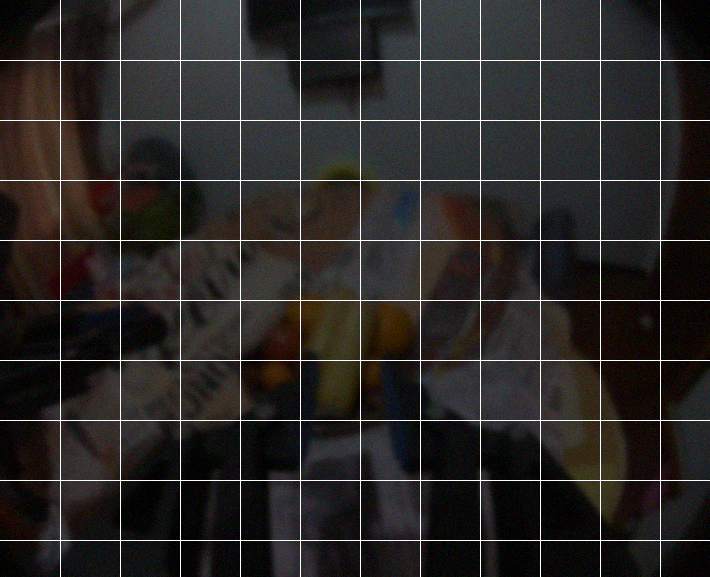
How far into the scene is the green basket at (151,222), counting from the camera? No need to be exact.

roughly 119 cm

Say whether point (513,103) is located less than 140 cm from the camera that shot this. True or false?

true

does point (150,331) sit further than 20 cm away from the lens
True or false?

false

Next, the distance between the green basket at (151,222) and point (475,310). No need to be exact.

roughly 156 cm

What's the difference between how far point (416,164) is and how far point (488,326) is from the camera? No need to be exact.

roughly 84 cm

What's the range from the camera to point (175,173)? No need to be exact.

roughly 123 cm

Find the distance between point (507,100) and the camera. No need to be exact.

roughly 83 cm

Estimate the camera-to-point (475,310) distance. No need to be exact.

roughly 33 cm

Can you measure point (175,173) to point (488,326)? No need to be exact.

roughly 164 cm

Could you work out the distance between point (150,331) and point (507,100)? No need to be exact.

roughly 139 cm

